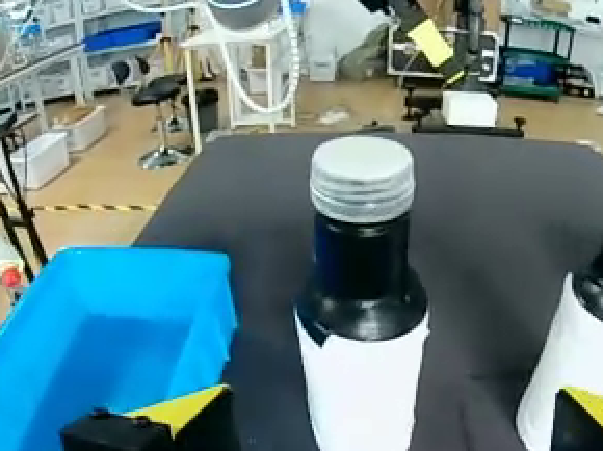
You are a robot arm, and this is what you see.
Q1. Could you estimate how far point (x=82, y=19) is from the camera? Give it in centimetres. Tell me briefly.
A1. 376 centimeters from the camera.

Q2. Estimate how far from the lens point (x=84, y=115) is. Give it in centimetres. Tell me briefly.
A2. 295 centimeters, roughly.

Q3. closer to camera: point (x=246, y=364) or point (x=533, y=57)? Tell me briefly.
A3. It looks like point (x=246, y=364) is nearer.

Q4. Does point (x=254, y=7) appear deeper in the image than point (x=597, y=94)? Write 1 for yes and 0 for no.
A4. 0

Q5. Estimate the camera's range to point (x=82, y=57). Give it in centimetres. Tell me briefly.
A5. About 384 centimeters from the camera.

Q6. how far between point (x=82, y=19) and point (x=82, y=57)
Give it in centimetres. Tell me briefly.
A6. My estimate is 40 centimeters.

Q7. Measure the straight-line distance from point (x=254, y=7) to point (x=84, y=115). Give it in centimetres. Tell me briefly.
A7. Close to 295 centimeters.

